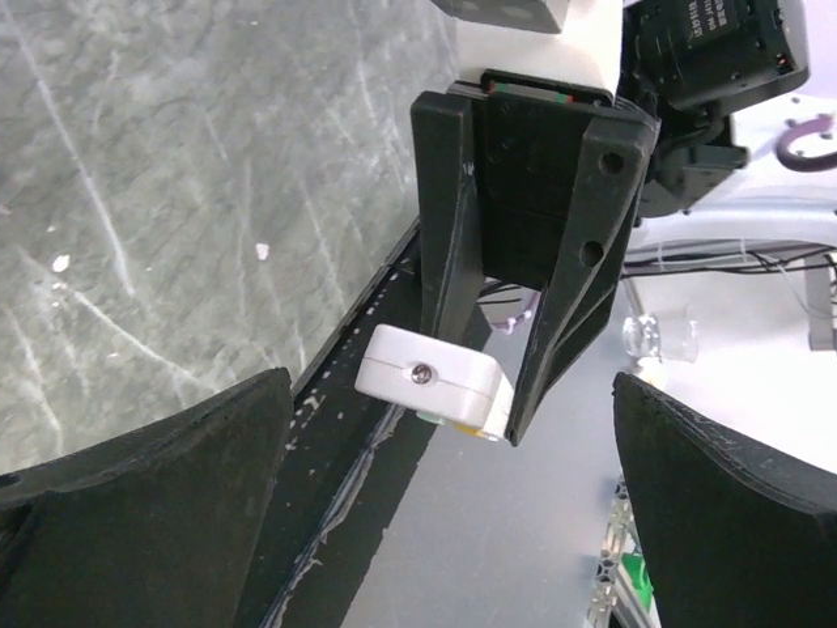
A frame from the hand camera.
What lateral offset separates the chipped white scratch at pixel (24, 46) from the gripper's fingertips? left: 19.0 centimetres
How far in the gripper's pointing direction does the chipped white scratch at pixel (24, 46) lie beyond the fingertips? 16.2 centimetres
